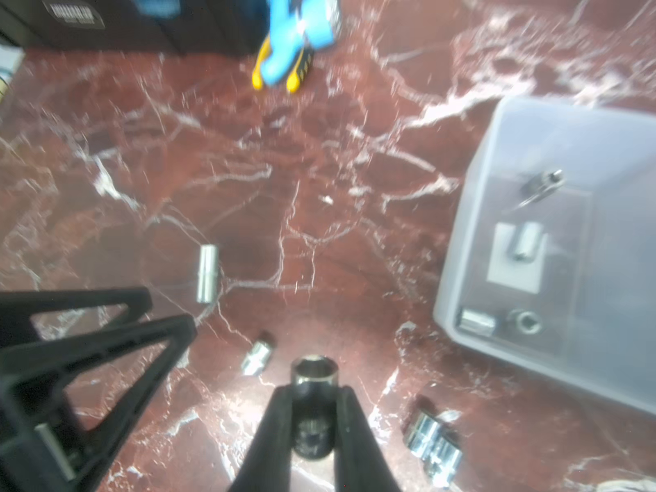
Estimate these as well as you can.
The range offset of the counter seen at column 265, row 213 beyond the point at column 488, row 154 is 8.6 centimetres.
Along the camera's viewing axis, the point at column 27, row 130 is 32.2 centimetres out.
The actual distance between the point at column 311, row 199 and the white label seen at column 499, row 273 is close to 16.4 centimetres.
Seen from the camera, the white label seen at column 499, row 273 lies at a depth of 22.5 centimetres.
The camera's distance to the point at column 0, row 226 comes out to 29.7 centimetres.
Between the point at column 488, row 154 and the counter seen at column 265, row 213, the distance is 18.0 centimetres.
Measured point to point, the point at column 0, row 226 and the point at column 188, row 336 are 33.7 centimetres apart.
